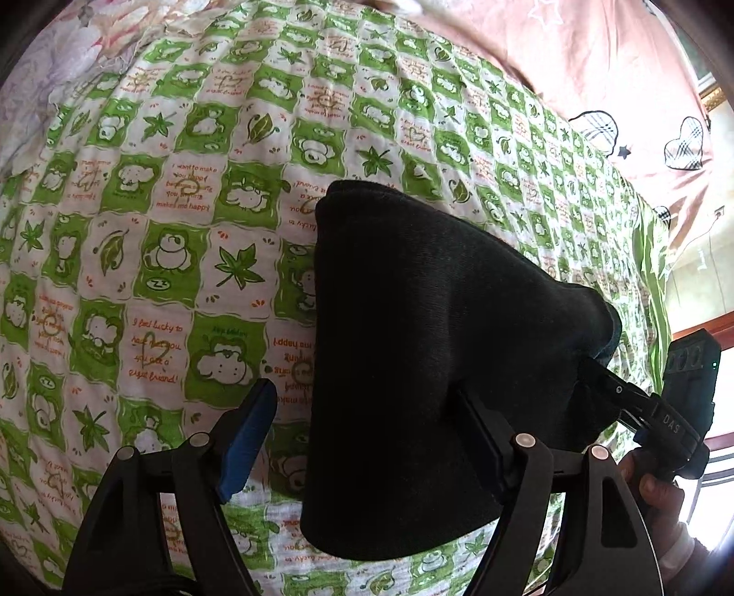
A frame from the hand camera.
Q: Identify the one closer to the camera: the spot at pixel [461, 476] or the spot at pixel [388, 72].
A: The spot at pixel [461, 476]
Q: The spot at pixel [280, 261]: how much farther than the spot at pixel [415, 305]? Roughly is fine.
A: 5 centimetres
Q: distance from the spot at pixel [388, 72] to the spot at pixel [415, 305]? Roughly is fine.
A: 24 centimetres
Q: Estimate the camera's range to the spot at pixel [124, 270]. Roughly is fine.
A: 11 centimetres
Q: Could you check which is nearer to the camera, the spot at pixel [259, 437] or the spot at pixel [417, 104]?
A: The spot at pixel [259, 437]
Q: Distance from the spot at pixel [417, 104] to the spot at pixel [259, 437]? Roughly is fine.
A: 28 centimetres
